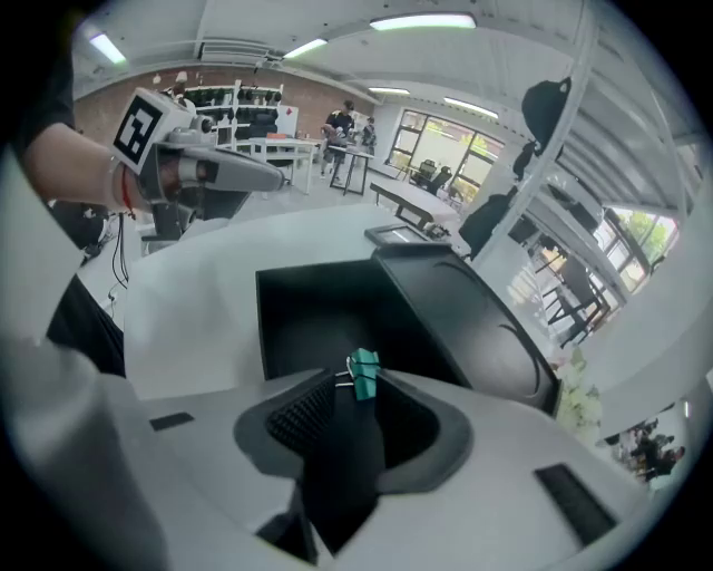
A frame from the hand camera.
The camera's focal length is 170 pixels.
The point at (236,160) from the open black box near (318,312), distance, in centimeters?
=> 18.4 centimeters
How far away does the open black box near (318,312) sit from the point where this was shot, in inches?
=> 7.7 inches
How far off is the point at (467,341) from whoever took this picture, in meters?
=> 0.128 meters
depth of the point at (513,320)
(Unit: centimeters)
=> 16.3 centimeters
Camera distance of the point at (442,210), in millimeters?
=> 1264 millimeters
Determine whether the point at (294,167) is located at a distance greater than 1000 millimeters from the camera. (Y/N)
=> Y
